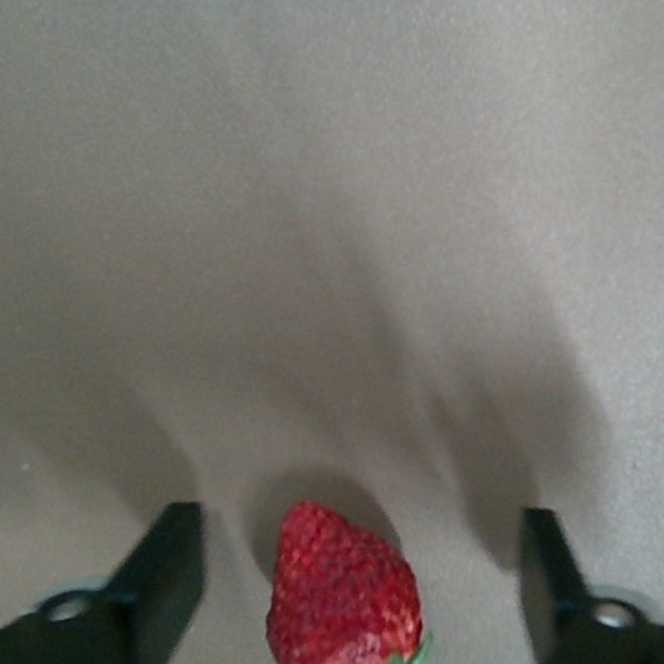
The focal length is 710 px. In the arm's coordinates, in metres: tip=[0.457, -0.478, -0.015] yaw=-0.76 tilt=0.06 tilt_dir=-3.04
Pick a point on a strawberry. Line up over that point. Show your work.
Strawberry: pixel (342, 602)
Going straight down, the gripper lands at: (361, 566)
Gap right in the image ~ -0.001 m
Gap up in the image ~ 0.009 m (measured in the arm's xy plane; from this camera angle, the point appears below the landing spot)
Image right, in the arm's axes = (cos(yaw), sin(yaw)) = (cos(-0.76), sin(-0.76)) = (0.725, -0.689)
Image up, in the arm's axes = (-sin(yaw), cos(yaw)) = (0.689, 0.725)
Move = gap right * image right + gap up * image up = -0.001 * (0.725, -0.689) + 0.009 * (0.689, 0.725) = (0.005, 0.007) m
New position = tip + move = (0.457, -0.478) + (0.005, 0.007) = (0.462, -0.471) m
Distance to move = sqrt(0.005**2 + 0.007**2) = 0.009 m
Lined up before the move (within 0.02 m)? 0.009 < 0.02, so yes
